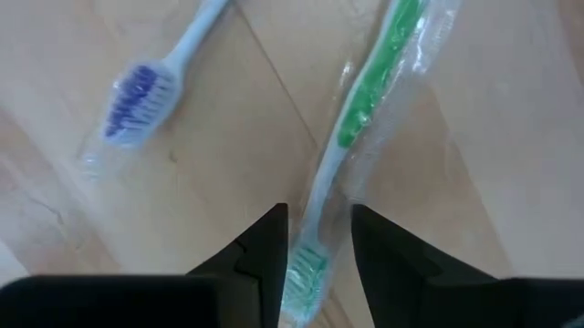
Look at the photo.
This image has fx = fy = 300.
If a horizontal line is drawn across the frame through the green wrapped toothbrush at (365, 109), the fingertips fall below it.
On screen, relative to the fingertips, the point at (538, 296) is lower.
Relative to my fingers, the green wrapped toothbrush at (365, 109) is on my right.
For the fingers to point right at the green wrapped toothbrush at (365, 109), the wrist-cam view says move up.
